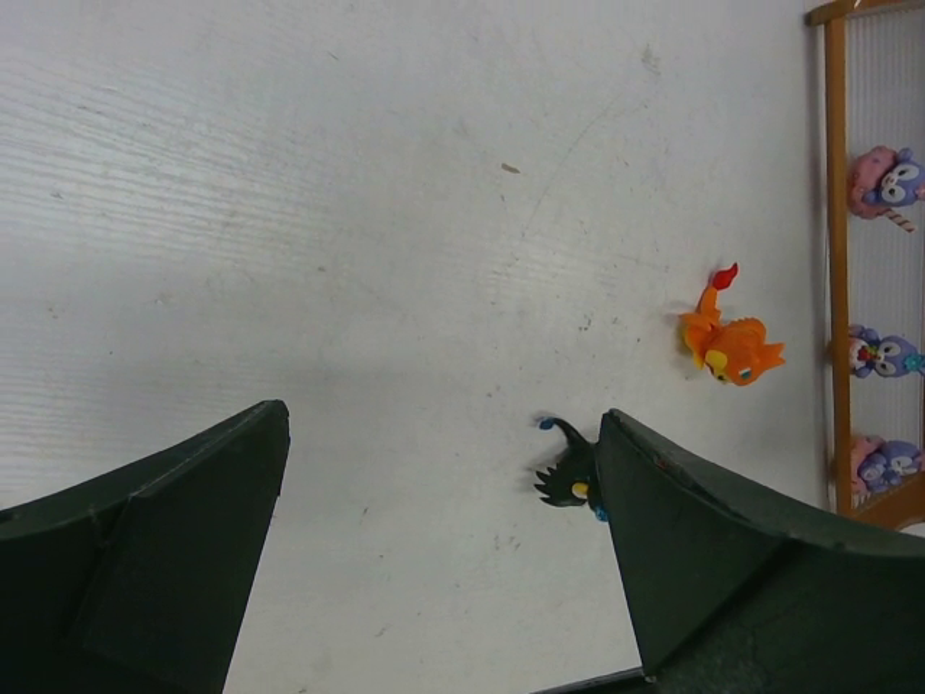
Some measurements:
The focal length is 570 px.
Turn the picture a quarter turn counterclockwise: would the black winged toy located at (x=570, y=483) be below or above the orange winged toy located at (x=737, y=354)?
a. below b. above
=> a
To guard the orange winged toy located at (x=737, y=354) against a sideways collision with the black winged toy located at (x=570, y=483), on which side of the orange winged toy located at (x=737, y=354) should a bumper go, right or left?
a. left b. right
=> a
